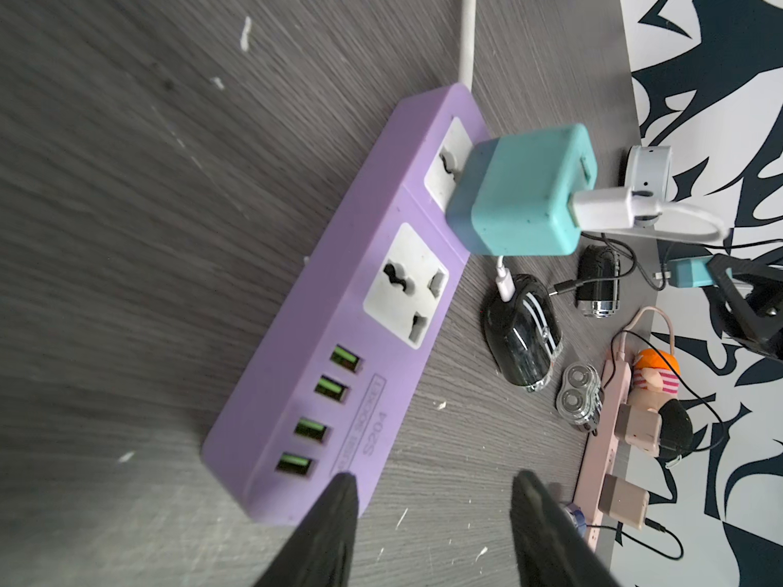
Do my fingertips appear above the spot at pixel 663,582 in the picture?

yes

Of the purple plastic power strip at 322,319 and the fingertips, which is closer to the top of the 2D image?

the purple plastic power strip at 322,319

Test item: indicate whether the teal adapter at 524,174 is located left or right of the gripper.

right

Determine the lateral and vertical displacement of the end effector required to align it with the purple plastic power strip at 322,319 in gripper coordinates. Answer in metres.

left 0.03, up 0.04

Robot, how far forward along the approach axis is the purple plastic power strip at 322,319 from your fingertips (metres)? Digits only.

0.03

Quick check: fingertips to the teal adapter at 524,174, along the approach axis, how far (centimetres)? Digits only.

6

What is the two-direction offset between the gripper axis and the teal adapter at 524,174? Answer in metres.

right 0.03, up 0.07

